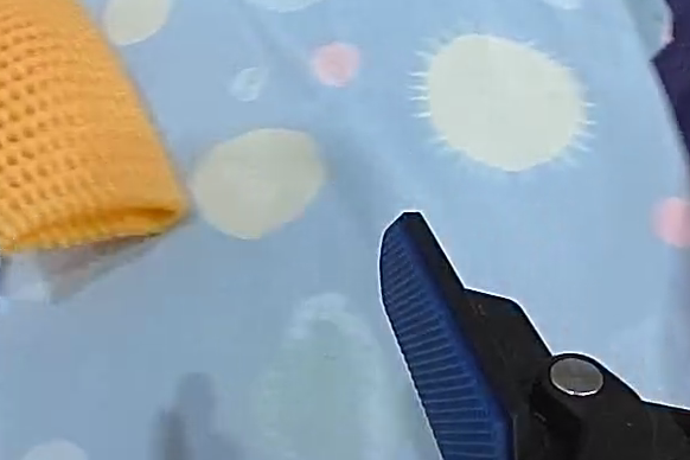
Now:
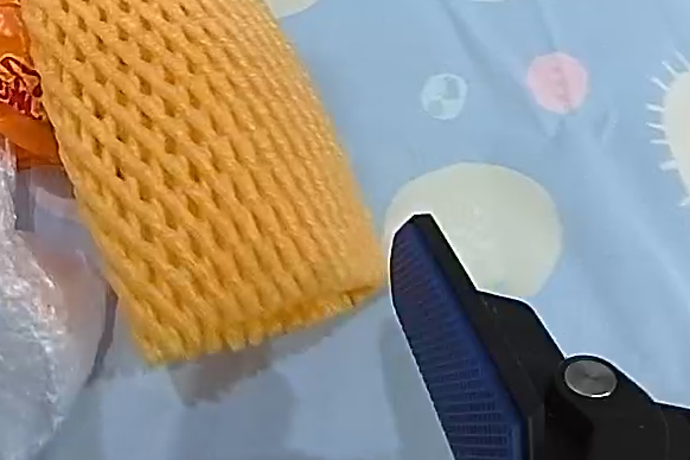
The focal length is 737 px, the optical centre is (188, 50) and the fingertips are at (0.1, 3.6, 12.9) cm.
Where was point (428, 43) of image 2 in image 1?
[240, 48]
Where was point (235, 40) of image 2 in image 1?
[78, 64]
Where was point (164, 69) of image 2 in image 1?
[27, 85]
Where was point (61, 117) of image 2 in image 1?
out of view
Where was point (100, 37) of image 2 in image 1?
out of view
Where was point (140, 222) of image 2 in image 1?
[6, 181]
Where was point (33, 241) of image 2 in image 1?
out of view
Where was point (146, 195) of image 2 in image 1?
[12, 163]
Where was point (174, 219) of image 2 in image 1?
[25, 172]
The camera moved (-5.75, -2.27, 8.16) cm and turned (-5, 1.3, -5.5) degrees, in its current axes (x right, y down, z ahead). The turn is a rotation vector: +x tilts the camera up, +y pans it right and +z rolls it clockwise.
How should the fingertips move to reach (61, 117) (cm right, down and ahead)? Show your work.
Match in image 1: out of view, so can't triangulate
Depth ≈ 15.2 cm
Right of the camera = (x − centre x) × depth ÷ focal length = (61 − 188) × 15.2 ÷ 737 = -2.6 cm
Down from the camera = (y − centre y) × depth ÷ focal length = (117 − 50) × 15.2 ÷ 737 = 1.4 cm
Offset = (right, down, depth) − fingertips = (-2.6, 1.4, 15.2) − (0.1, 3.6, 12.9) = (-2.7, -2.2, 2.3) cm
Between the fingers? no
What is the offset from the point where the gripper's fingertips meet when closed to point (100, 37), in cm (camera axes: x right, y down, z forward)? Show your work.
Match in image 1: out of view, so can't triangulate
Depth ≈ 16.1 cm
Right of the camera = (x − centre x) × depth ÷ focal length = (100 − 188) × 16.1 ÷ 737 = -1.9 cm
Down from the camera = (y − centre y) × depth ÷ focal length = (37 − 50) × 16.1 ÷ 737 = -0.3 cm
Offset = (right, down, depth) − fingertips = (-1.9, -0.3, 16.1) − (0.1, 3.6, 12.9) = (-2.0, -3.9, 3.2) cm
Between the fingers? no
